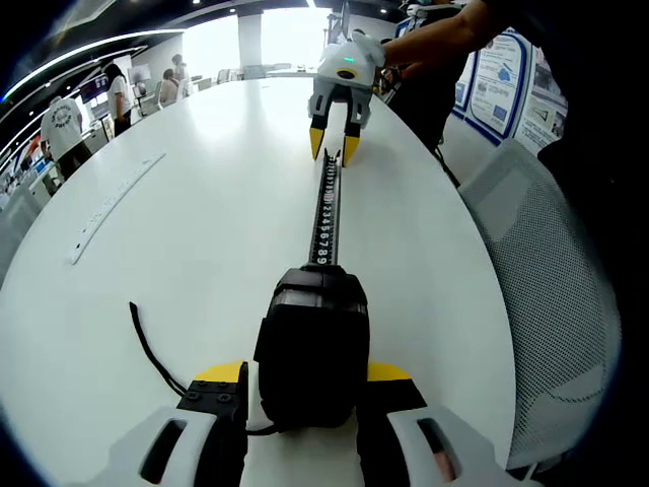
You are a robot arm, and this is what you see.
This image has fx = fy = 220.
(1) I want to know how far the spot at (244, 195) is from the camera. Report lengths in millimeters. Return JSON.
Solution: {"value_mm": 253}
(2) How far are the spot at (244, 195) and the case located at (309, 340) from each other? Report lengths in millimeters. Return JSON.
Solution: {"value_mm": 224}
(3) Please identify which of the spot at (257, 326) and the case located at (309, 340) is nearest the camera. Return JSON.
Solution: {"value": "case located at (309, 340)"}
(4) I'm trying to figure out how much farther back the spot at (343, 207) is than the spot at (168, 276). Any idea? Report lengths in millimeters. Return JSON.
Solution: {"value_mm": 67}
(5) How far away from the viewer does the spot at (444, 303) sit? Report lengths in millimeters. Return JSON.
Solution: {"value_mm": 174}
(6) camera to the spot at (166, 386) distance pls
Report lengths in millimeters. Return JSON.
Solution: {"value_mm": 118}
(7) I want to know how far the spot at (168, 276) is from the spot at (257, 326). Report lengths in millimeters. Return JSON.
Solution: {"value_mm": 106}
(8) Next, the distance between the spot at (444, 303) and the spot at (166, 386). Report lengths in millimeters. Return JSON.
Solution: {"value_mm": 255}
